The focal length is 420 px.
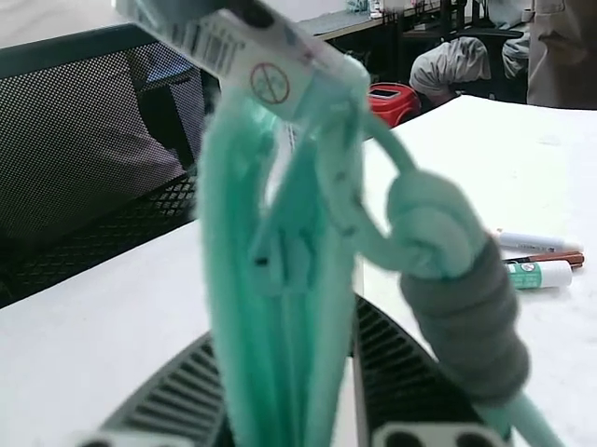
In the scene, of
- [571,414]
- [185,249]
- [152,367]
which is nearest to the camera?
[571,414]

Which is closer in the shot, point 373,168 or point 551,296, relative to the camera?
point 551,296

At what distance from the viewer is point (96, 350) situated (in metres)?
0.349

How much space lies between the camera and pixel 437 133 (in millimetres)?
570

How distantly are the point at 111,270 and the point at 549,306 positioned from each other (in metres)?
0.402

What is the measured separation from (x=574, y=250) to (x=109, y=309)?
1.319 ft

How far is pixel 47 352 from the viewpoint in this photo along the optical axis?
359mm

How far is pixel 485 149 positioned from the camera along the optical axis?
1.659ft

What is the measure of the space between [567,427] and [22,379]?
15.09 inches

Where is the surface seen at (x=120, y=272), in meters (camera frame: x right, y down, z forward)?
(-0.186, 0.049, 0.439)

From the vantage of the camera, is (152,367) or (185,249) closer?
(152,367)

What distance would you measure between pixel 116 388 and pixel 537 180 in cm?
43.0

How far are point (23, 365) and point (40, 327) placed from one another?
0.148 ft

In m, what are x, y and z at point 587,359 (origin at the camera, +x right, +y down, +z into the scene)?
(0.173, 0.082, 0.254)

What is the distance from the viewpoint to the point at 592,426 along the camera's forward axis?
0.221 metres

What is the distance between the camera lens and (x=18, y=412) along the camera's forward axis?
0.310 metres

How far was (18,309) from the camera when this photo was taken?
42.1 cm

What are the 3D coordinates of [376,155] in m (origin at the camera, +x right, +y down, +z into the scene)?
(0.103, -0.094, 0.564)

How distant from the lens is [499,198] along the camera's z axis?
16.30 inches

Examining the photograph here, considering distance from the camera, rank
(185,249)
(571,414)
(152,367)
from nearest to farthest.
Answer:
1. (571,414)
2. (152,367)
3. (185,249)

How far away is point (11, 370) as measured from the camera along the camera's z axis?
35.0 cm

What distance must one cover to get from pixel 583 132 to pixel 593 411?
38.7cm
